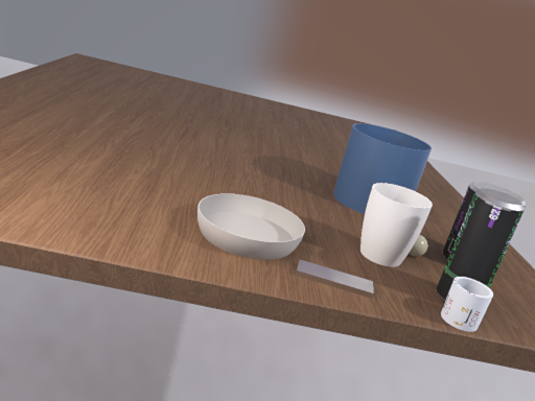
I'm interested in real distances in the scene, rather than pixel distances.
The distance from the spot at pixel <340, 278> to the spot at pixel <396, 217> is 11 centimeters.
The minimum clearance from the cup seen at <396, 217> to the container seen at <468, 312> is 8 centimeters.
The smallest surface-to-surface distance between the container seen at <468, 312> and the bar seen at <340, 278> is 8 centimeters.
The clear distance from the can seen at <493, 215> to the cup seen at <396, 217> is 5 centimeters.
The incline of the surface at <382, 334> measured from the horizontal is 89 deg.
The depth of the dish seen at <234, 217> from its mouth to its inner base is 2 centimeters.
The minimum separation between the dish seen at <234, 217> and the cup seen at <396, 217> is 8 centimeters.
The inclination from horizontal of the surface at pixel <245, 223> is 0 deg.
